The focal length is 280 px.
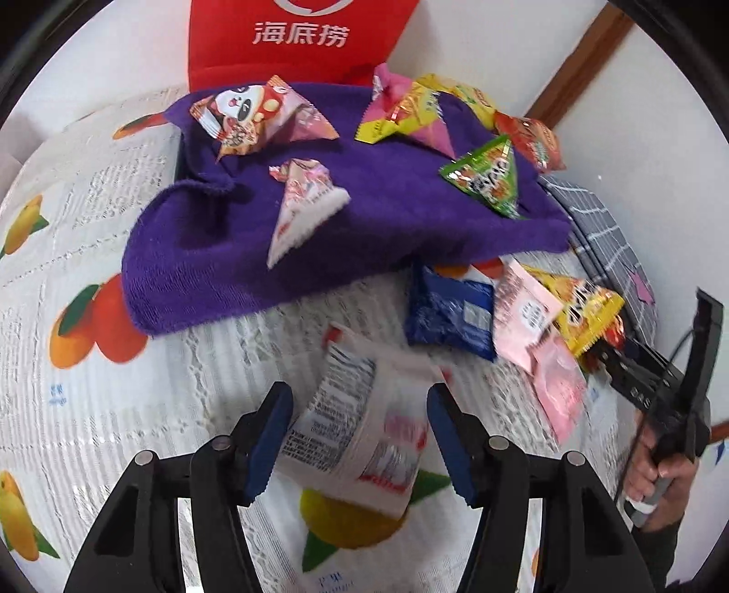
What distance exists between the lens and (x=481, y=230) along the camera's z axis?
163 mm

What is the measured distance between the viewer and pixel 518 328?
0.161m

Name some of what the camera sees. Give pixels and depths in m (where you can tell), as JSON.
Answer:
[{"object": "white snack packet", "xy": [365, 424], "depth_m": 0.115}, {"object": "blue packet", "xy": [449, 315], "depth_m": 0.147}, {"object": "purple towel", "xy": [365, 215], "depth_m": 0.176}, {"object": "fruit-print tablecloth", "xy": [82, 365]}]

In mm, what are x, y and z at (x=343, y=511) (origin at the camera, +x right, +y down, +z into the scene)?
(-8, 87, 104)

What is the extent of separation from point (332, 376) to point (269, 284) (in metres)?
0.050

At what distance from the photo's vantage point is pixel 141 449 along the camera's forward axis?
89 millimetres

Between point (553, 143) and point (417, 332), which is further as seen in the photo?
point (553, 143)

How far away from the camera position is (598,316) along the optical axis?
155 millimetres

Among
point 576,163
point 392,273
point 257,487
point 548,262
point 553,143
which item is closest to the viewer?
point 257,487

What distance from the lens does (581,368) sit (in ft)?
0.628

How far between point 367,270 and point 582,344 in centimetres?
17.5

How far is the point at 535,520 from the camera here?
12.2 cm

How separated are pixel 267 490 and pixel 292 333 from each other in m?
0.076

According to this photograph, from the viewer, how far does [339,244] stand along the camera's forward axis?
0.125m

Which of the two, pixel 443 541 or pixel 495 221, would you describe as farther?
pixel 495 221

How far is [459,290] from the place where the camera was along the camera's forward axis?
156 mm

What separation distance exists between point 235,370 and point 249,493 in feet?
0.227

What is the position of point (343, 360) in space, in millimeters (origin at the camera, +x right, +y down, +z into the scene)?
(-8, 19, 123)
